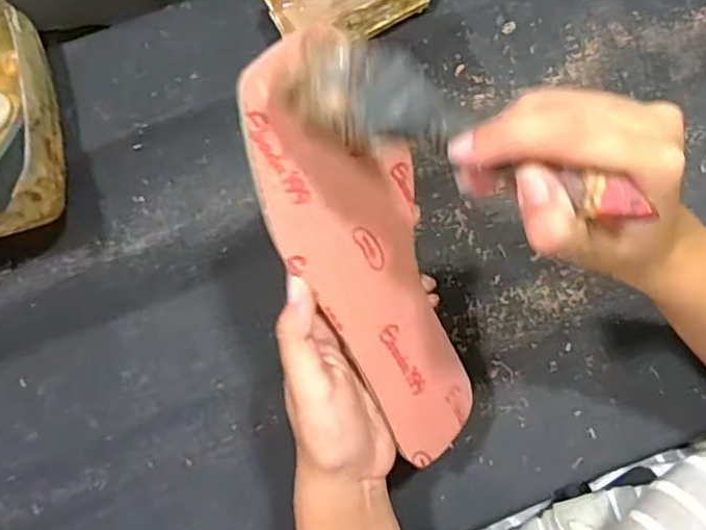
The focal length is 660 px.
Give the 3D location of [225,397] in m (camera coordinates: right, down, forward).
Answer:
(-0.086, 0.091, 0.496)

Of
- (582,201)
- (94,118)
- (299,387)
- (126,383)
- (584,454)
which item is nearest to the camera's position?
(582,201)

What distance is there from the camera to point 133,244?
1.861 ft

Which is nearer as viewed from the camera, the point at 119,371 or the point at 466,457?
the point at 466,457

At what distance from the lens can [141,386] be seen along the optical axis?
50.5 centimetres

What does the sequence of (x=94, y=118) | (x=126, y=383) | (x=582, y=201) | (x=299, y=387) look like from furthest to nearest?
1. (x=94, y=118)
2. (x=126, y=383)
3. (x=299, y=387)
4. (x=582, y=201)

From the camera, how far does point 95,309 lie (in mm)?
543

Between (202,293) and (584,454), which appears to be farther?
(202,293)

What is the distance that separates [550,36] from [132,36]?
350 mm

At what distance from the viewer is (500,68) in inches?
20.79

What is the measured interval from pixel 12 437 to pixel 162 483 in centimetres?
11.5

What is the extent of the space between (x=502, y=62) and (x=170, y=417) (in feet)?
1.219

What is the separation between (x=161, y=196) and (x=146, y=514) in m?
0.236

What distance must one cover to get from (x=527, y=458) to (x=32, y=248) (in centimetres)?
41.8

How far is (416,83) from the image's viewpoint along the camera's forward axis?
0.249 m

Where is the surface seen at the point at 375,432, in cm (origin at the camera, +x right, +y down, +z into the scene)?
(1.4, 8.6, 35.5)

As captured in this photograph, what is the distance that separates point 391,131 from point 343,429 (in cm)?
15.2

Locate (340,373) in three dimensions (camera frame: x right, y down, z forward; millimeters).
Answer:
(-4, 52, 334)

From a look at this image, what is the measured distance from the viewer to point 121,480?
49.8 cm

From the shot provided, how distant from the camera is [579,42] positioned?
52.9 centimetres

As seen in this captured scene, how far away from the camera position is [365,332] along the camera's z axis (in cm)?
34.4

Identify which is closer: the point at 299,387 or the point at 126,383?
the point at 299,387

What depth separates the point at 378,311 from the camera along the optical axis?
0.345m
